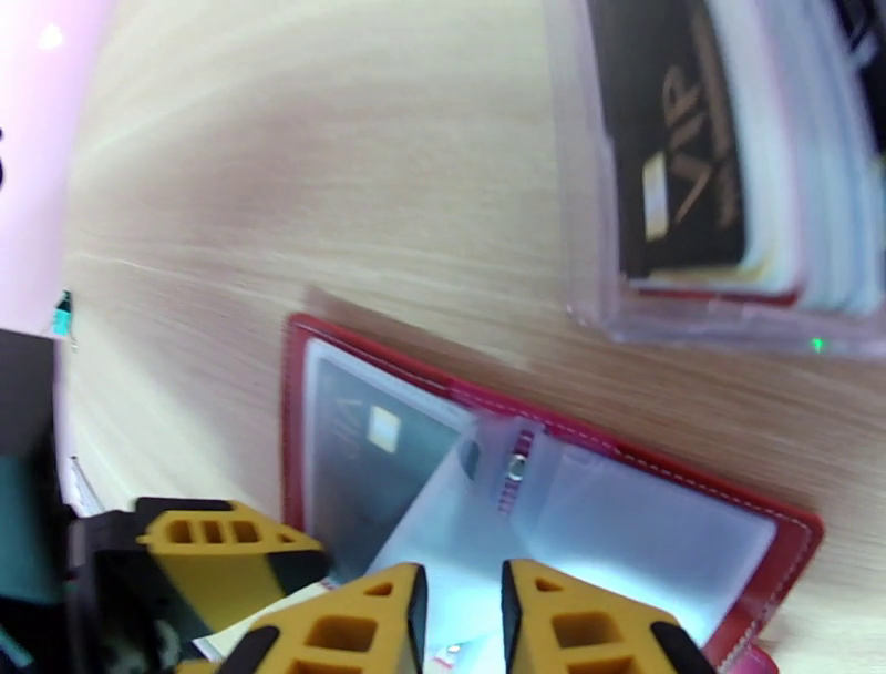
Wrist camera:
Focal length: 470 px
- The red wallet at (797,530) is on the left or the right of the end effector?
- The lateral correction needed for the red wallet at (797,530) is to the right.
